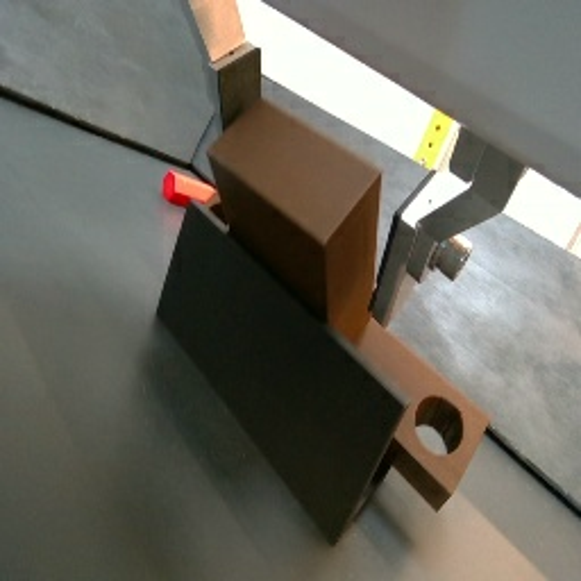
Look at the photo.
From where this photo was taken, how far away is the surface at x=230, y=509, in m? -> 0.117 metres
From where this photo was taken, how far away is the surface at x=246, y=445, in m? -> 0.144 metres
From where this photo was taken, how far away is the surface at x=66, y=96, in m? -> 0.365 metres
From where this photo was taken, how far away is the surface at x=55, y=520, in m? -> 0.088 metres
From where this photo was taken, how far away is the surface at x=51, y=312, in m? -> 0.144 metres
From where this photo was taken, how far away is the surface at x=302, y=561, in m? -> 0.116 metres
